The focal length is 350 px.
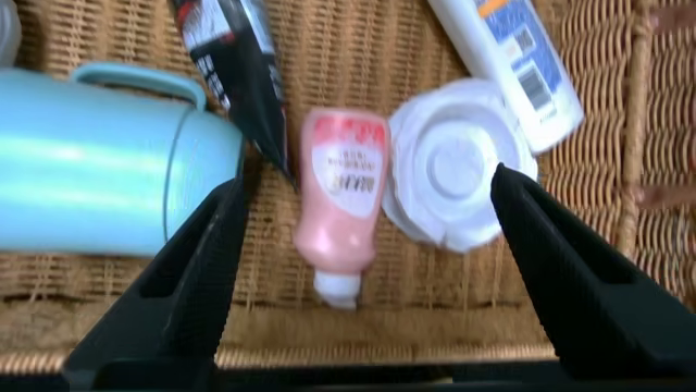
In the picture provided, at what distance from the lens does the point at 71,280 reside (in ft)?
0.654

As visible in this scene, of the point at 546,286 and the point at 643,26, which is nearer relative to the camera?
the point at 546,286

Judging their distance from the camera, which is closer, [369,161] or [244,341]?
[244,341]

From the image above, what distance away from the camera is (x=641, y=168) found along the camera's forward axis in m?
0.213

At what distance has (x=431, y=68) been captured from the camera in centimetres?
24.7

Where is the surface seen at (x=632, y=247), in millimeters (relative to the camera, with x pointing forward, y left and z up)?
(212, -177, -32)

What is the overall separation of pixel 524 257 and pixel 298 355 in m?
0.114

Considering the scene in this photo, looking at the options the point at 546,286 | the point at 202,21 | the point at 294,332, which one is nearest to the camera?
the point at 546,286

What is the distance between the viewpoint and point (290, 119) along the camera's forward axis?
0.228 meters

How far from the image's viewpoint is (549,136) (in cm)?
23.0

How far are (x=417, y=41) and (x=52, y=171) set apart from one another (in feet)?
0.725

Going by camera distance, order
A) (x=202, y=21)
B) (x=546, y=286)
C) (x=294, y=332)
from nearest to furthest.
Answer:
1. (x=546, y=286)
2. (x=202, y=21)
3. (x=294, y=332)

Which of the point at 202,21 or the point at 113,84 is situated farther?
the point at 113,84

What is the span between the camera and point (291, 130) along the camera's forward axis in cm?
22.7

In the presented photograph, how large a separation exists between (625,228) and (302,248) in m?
0.196

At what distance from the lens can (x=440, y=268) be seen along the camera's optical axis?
252 millimetres

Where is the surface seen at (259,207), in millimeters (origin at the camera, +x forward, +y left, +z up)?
(224, 52, -8)

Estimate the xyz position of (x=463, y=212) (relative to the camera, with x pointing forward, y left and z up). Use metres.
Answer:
(0.223, -0.078, -0.012)

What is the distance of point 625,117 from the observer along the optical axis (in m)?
0.218

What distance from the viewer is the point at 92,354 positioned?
0.062 meters

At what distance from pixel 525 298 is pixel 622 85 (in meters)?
0.161

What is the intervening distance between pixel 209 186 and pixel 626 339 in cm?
14.1

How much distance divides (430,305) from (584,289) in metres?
0.185
